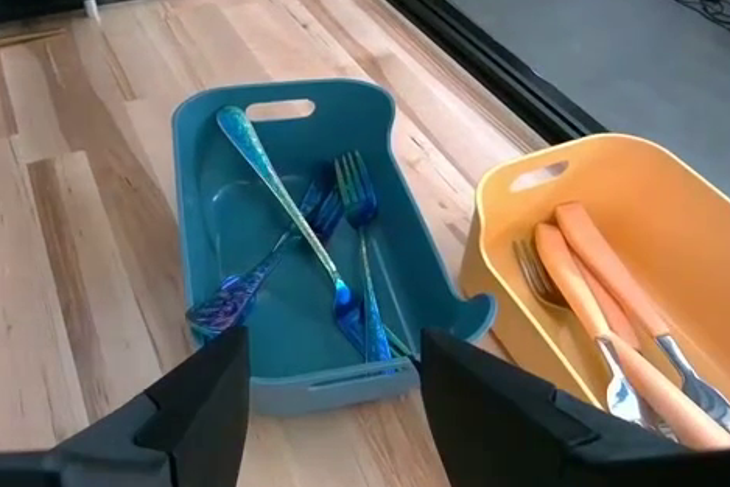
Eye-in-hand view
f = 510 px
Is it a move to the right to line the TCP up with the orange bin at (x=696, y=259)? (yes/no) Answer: yes
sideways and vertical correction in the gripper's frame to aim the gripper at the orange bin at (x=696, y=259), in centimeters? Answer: 23.4 to the right; 5.2 down
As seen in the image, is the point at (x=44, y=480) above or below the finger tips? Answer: below
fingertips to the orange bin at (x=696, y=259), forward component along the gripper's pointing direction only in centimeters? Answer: 18.9
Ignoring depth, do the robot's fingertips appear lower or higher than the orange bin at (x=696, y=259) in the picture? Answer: lower
